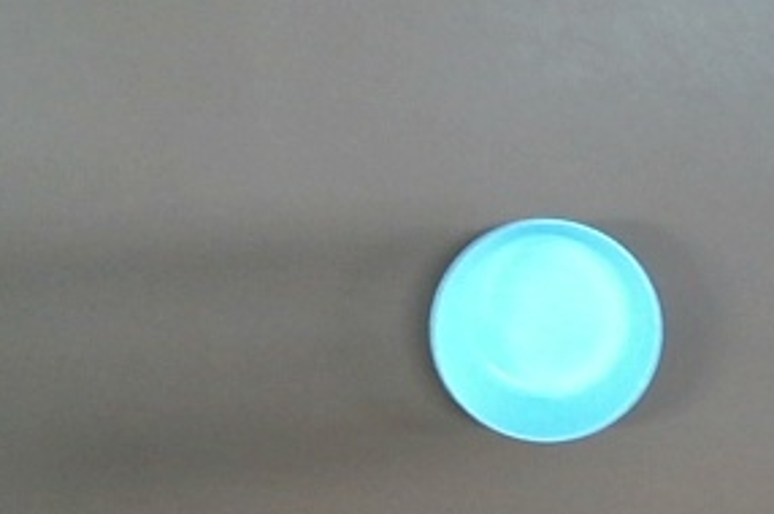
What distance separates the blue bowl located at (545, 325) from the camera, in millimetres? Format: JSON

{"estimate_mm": 589}

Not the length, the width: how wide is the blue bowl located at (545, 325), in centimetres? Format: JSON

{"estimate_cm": 12.5}

